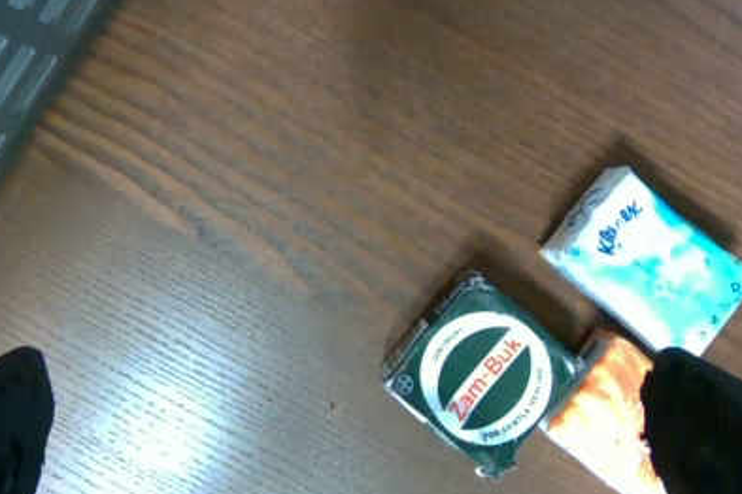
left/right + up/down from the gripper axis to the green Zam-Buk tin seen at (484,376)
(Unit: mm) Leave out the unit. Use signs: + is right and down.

(61, 121)

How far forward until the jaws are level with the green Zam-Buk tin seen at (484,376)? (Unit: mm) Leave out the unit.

124

